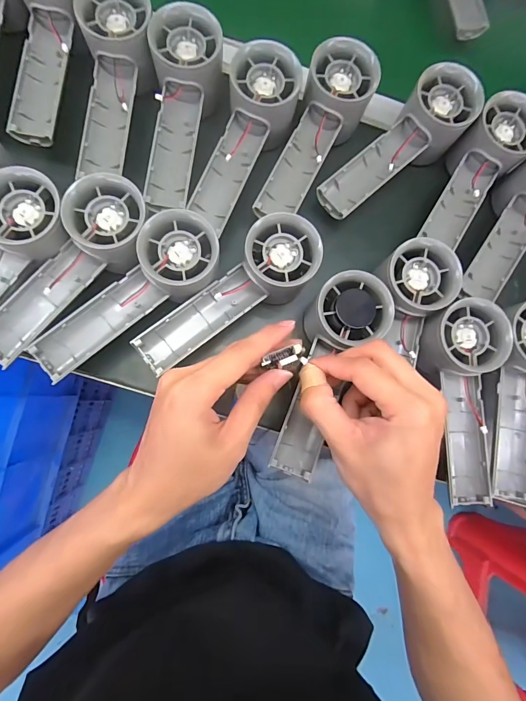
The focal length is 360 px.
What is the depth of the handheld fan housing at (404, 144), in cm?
31.5
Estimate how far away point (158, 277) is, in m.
0.254
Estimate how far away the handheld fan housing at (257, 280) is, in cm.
27.1
